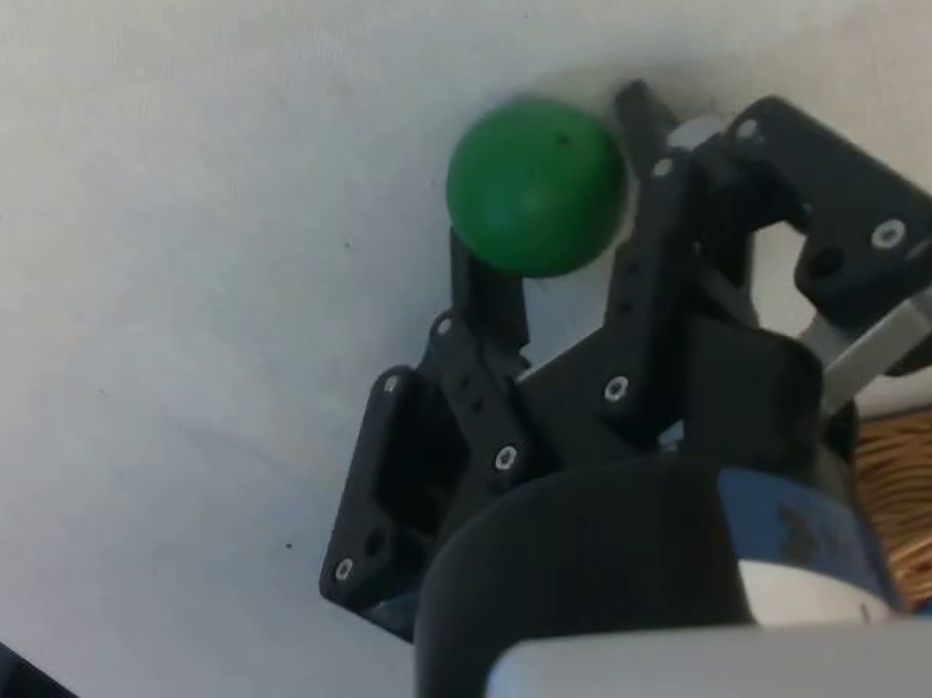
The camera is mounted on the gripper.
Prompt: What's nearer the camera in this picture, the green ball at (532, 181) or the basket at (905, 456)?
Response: The green ball

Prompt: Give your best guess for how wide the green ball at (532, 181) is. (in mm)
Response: 42 mm

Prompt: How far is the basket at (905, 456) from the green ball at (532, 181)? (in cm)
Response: 14.9 cm

